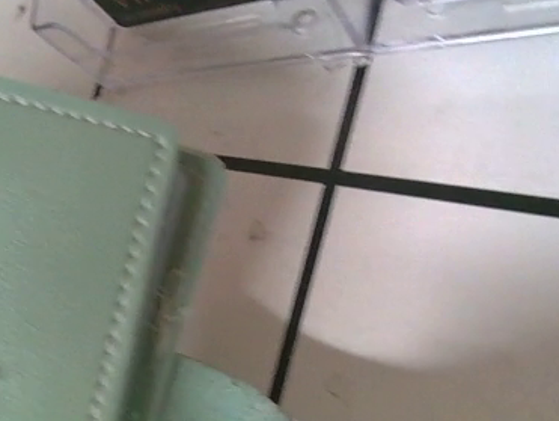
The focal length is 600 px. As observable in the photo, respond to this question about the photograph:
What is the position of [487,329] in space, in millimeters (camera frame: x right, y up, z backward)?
(44, -25, -125)

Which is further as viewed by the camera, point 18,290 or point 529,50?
point 529,50

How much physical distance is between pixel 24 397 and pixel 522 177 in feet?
0.352

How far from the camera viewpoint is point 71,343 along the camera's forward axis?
0.317ft

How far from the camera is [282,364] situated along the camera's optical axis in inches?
5.82

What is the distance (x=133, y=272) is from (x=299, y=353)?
0.061 m

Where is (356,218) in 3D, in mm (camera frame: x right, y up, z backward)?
(19, -2, -147)

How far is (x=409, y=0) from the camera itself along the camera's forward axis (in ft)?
0.505

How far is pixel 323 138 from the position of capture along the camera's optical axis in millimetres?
158

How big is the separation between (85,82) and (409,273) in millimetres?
140

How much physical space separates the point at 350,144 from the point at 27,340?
91 millimetres

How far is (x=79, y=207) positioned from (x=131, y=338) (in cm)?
2.4

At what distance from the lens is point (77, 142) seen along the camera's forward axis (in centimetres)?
10.1

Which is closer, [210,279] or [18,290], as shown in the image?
[18,290]

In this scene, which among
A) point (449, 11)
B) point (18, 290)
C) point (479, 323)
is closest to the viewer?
point (18, 290)

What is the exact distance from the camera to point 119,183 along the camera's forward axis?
0.331 feet

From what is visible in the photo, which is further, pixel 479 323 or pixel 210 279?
pixel 210 279

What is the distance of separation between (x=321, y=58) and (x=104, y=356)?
101 millimetres

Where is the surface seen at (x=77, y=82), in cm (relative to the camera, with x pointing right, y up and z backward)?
(-7.4, 4.6, -21.8)

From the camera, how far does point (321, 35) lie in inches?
6.52

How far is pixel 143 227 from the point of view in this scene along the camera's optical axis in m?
0.101

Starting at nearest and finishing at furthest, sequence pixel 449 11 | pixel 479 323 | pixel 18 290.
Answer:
pixel 18 290 → pixel 479 323 → pixel 449 11

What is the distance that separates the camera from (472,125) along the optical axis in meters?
0.138
